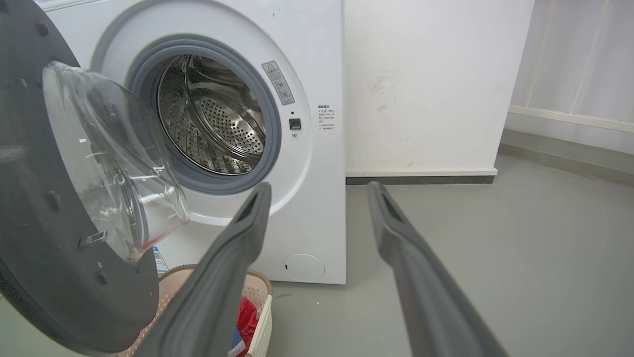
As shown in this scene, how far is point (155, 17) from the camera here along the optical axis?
1.392ft

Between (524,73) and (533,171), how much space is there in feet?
1.818

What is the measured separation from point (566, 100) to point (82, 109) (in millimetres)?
1891

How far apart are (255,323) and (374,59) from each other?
932 millimetres

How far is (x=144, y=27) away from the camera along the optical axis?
1.425 feet

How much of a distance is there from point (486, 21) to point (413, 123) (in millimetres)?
414

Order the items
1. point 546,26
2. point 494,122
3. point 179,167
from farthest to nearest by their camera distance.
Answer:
point 546,26 → point 494,122 → point 179,167

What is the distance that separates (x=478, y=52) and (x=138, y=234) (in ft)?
3.696

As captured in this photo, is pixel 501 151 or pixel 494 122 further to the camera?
pixel 501 151

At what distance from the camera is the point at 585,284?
0.626 m

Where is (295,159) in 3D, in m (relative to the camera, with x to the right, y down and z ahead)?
(-0.040, -0.032, 0.520)

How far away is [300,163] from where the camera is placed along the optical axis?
521 mm

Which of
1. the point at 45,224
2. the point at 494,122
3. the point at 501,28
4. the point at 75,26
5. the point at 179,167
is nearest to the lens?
the point at 45,224

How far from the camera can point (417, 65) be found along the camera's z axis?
92.1 cm

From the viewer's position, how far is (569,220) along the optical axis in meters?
0.850

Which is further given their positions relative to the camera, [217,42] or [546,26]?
[546,26]

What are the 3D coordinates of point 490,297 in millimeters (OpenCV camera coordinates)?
(467, 326, 634)

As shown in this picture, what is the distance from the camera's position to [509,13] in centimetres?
80.6

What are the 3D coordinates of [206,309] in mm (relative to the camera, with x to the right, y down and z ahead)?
(-27, 34, 61)

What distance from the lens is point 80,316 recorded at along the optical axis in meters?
0.205

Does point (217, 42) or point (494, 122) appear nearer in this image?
point (217, 42)

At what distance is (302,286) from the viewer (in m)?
0.707

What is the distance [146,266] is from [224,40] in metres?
0.390
